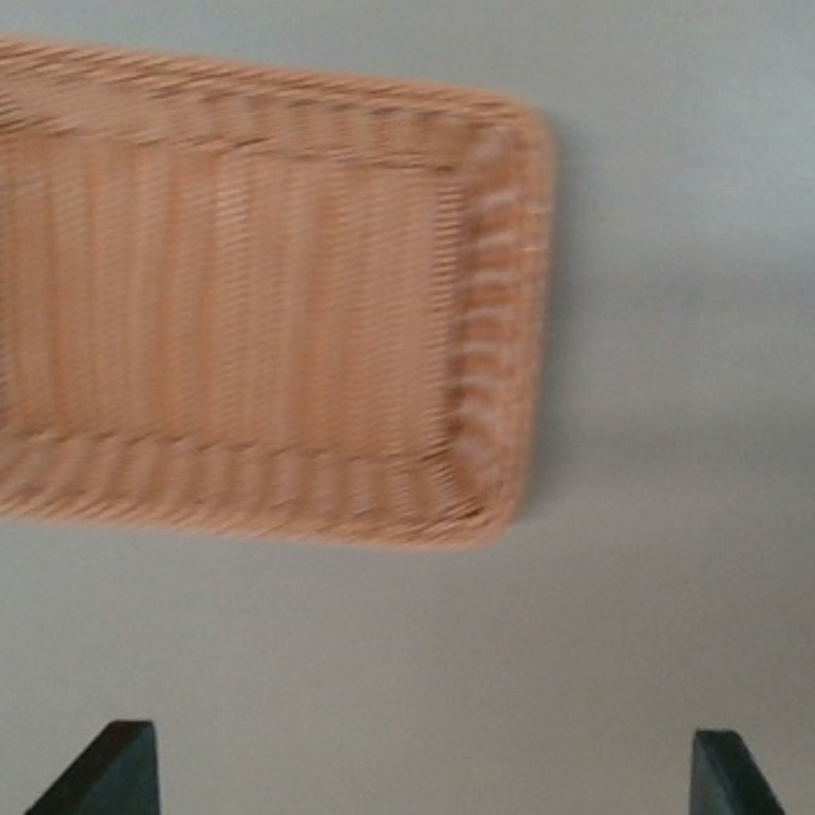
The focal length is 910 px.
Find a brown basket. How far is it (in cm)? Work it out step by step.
Position in the image: (207, 296)
Endpoints: (178, 526), (214, 61)
Size in pixels = sqrt((214 - 178)**2 + (526 - 61)**2) = 466 px
Physical size ~ 24.4 cm
Distance = focal length * physical size / size in pixels = 910 * 24.4 / 466 = 47.6 cm
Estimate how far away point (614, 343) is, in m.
0.553
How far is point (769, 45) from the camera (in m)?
0.523
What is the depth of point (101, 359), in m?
0.533
